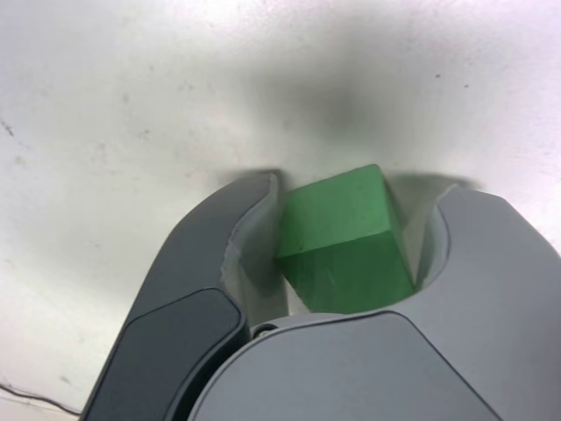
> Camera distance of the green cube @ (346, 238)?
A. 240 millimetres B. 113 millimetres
B.
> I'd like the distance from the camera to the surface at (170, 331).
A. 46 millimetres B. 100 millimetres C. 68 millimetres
C.
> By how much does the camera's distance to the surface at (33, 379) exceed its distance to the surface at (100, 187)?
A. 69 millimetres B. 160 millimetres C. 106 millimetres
B.
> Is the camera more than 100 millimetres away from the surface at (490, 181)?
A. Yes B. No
A.
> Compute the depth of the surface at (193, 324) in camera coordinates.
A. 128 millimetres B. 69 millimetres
B.
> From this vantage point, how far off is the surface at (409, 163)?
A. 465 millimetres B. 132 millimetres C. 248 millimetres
B.
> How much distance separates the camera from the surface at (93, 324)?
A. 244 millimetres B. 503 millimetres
A.
